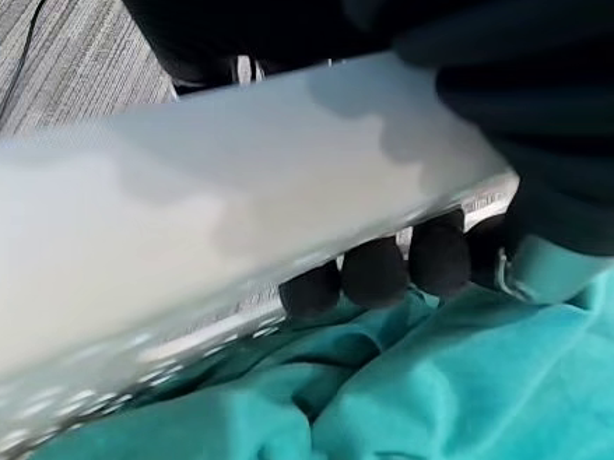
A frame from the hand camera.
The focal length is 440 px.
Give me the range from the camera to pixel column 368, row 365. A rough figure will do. 128mm
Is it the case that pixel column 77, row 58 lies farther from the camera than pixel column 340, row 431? Yes
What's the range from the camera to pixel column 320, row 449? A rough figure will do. 120mm
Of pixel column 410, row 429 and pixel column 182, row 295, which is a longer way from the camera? Pixel column 410, row 429
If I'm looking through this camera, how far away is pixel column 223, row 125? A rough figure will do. 63mm
